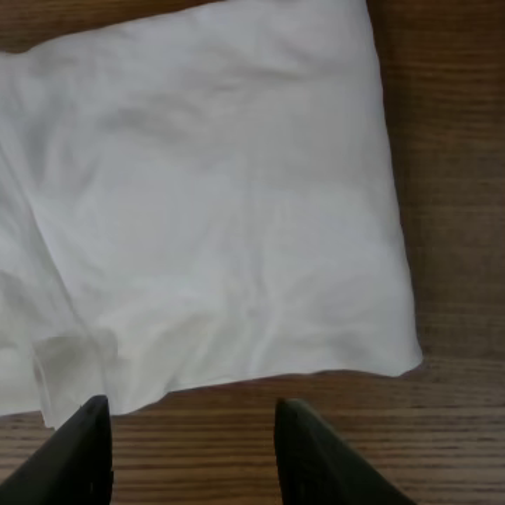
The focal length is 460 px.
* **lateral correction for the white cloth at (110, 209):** Left
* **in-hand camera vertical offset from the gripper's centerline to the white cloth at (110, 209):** Up 0.1 inches
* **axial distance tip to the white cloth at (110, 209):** 4.8 inches
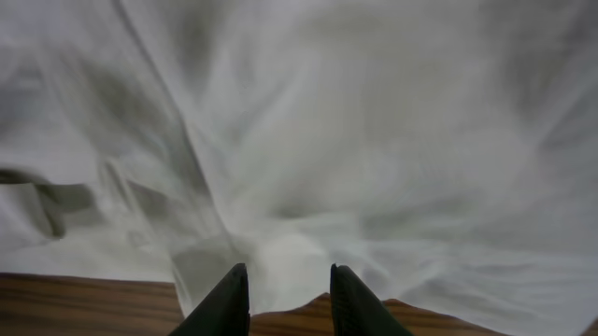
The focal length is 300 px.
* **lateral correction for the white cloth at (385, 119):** Right
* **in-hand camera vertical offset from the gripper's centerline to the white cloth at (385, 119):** Up 1.7 inches
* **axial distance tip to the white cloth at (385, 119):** 1.2 inches
